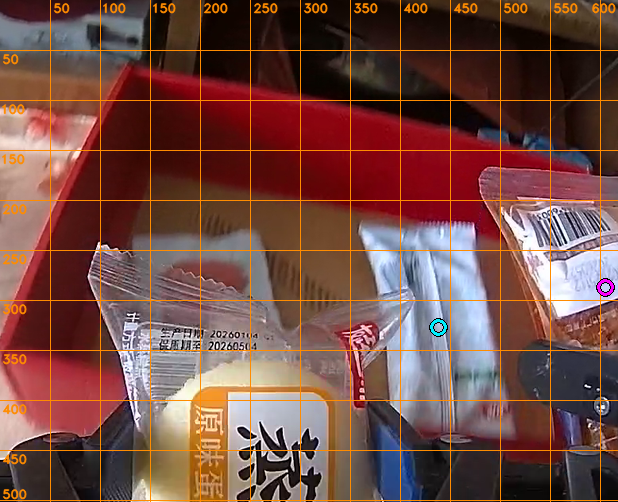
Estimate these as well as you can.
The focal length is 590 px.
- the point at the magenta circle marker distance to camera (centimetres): 16.9
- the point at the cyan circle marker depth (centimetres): 29.6
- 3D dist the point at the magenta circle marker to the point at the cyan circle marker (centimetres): 13.3
